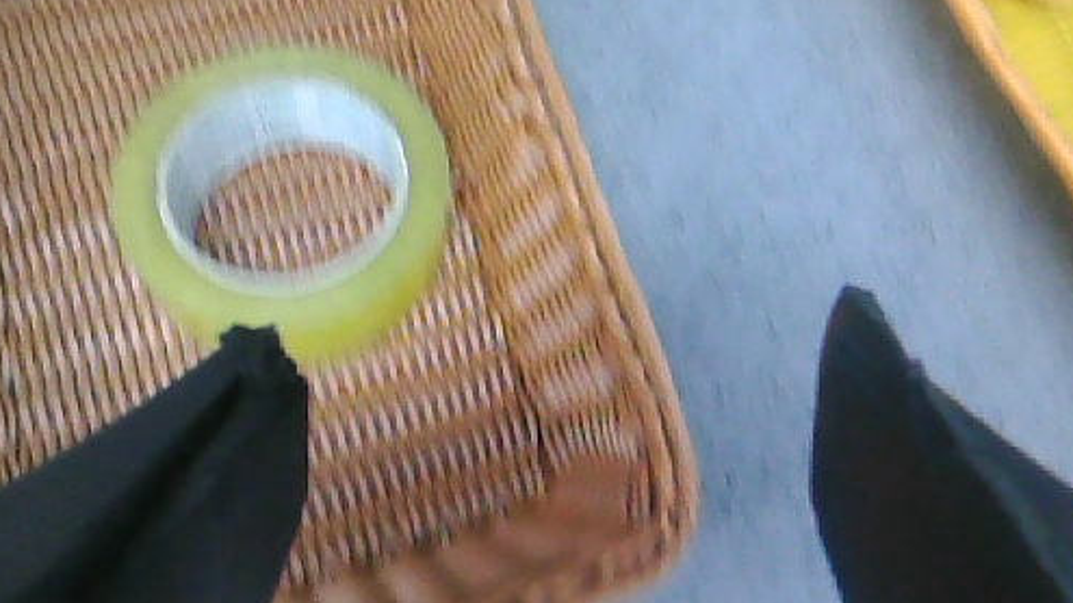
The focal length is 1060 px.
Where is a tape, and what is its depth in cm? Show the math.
Pixel: (241, 111)
Edge pixels: (112, 175), (445, 225)
Apparent span = √((445 - 112)² + (225 - 175)²) = 337 px
True span ≈ 11.0 cm
Depth = focal length × true span / apparent span = 1060 × 11.0 / 337 = 34.6 cm
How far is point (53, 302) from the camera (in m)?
0.39
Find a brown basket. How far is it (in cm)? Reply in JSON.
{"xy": [506, 476], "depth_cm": 37.5}
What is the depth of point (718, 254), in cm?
43.7
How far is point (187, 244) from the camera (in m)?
0.35
